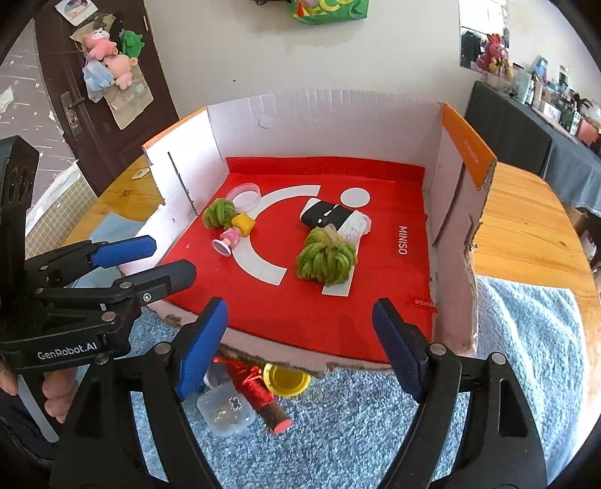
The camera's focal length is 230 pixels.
**camera to point <239, 220> distance pls
I need it in mm.**
221 millimetres.

**camera to point <314, 73> distance pls
I need it in mm.**
974 millimetres.

**camera to point <361, 297> distance pls
I need it in mm.**
165 millimetres.

**camera to point <239, 213> distance pls
I need it in mm.**
249 millimetres.

**camera to point <222, 125> distance pls
I need it in mm.**
260 millimetres.

**camera to point <466, 179> distance pls
I need it in mm.**
126 millimetres.

**Report the depth value at point <308, 412>. I need it in mm.**
121 millimetres.

